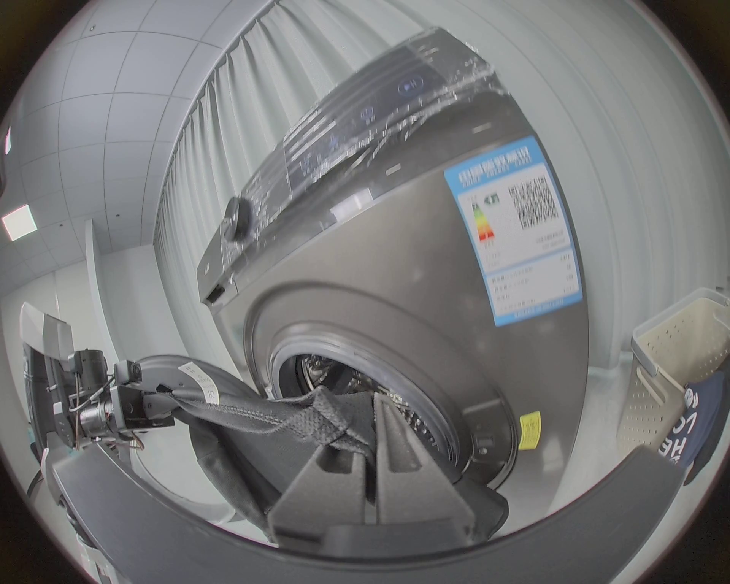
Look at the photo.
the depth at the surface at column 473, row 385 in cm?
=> 15.3 cm
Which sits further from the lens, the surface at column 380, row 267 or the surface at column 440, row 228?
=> the surface at column 380, row 267
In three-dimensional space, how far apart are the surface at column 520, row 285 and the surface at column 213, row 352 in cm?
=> 275.5 cm
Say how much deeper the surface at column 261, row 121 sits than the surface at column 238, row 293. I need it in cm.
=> 50.6 cm
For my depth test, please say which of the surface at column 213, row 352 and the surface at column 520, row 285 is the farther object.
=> the surface at column 213, row 352
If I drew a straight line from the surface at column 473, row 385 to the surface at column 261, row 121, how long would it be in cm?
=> 137.1 cm
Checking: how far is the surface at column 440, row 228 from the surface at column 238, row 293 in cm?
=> 30.4 cm
